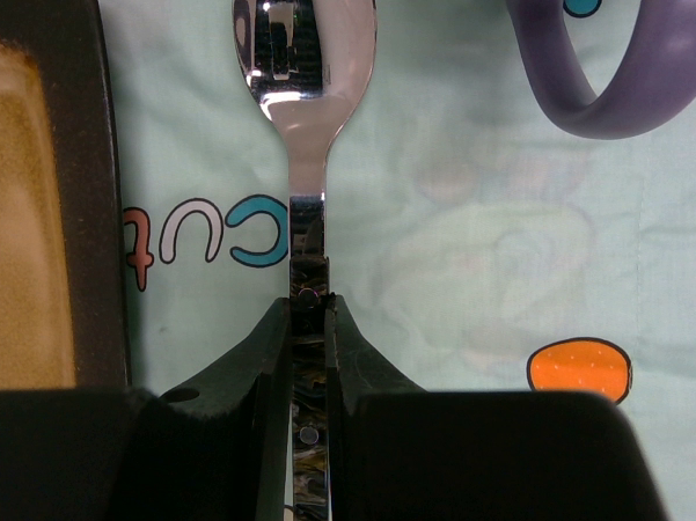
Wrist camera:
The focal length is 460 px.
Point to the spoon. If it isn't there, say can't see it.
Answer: (302, 104)
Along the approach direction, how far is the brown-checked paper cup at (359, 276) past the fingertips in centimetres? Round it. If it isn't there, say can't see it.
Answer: can't see it
